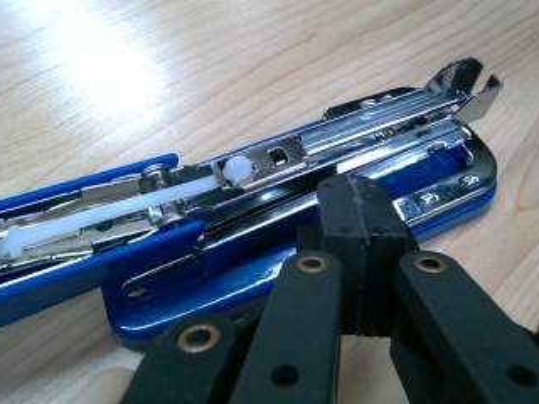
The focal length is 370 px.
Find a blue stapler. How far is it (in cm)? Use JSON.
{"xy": [164, 231], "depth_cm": 8.7}
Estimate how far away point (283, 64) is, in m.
0.174
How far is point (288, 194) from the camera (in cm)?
10.4
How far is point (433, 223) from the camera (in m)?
0.117
